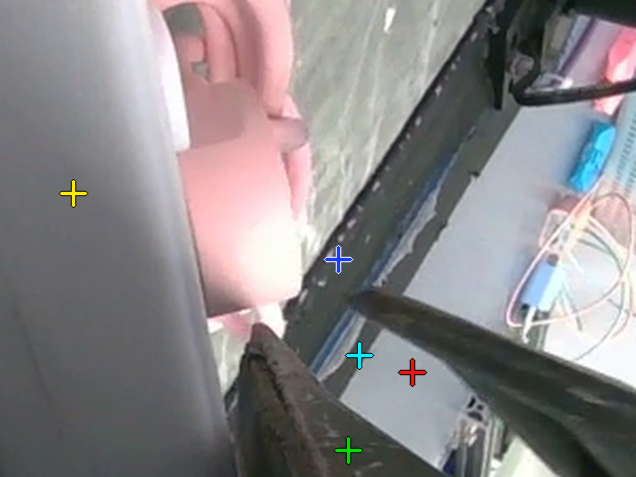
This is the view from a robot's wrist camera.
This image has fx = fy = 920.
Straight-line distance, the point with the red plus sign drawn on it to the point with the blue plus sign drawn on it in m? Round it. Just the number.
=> 0.19
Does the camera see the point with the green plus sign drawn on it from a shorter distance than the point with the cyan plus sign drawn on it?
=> Yes
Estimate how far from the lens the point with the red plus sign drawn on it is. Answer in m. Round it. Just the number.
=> 0.58
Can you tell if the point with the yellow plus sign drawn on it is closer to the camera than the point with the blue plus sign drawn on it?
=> Yes
